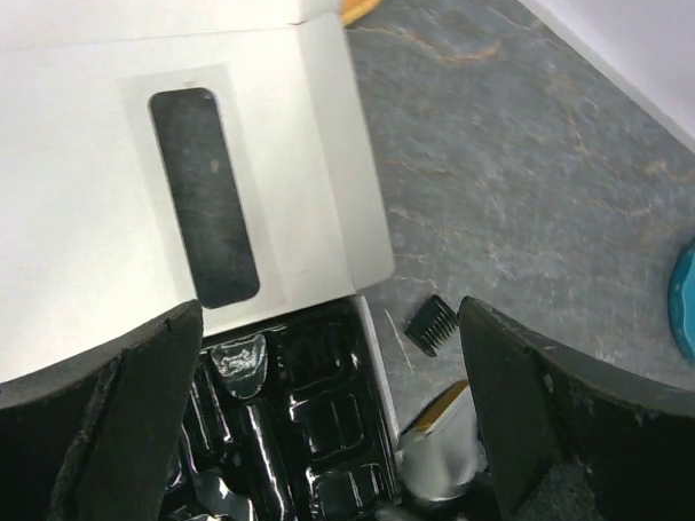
(1) what depth is the black tray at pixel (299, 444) at
Answer in cm. A rough figure will do. Digits only.
Solution: 35
